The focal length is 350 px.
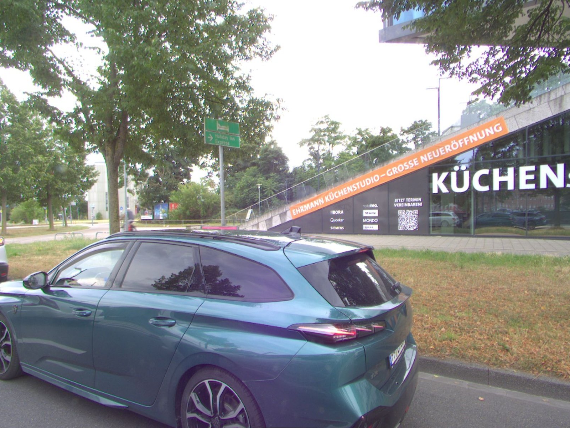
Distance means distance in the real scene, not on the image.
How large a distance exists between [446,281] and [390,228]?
38.9 ft

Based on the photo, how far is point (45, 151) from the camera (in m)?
29.8

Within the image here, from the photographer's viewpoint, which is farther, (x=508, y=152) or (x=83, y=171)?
(x=83, y=171)

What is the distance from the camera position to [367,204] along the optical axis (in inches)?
760

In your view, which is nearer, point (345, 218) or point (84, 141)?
point (84, 141)

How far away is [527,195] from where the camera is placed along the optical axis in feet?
50.0

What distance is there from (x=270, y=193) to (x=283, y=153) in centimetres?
753

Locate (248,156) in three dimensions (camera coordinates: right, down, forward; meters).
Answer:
(-0.94, -1.42, 9.02)

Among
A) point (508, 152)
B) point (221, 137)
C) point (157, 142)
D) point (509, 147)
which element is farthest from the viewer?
point (509, 147)

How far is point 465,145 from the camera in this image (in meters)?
16.6

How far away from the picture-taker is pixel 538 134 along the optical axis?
2431cm

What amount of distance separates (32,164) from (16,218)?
2351 inches

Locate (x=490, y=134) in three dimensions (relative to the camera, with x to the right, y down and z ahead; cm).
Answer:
(926, -341, 1603)

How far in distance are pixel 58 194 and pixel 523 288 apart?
43019mm

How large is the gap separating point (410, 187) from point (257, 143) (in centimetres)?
1127

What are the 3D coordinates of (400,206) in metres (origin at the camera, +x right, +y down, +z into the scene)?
(6.00, -0.38, 18.32)

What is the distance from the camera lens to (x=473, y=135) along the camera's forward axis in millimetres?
16404

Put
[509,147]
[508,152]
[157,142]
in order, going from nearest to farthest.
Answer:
[157,142]
[508,152]
[509,147]

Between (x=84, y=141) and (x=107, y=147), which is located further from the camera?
(x=84, y=141)

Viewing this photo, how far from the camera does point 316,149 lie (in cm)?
5577

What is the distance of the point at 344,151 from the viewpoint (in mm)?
52100

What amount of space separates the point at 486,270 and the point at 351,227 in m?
11.7

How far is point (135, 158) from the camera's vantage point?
28.4 ft
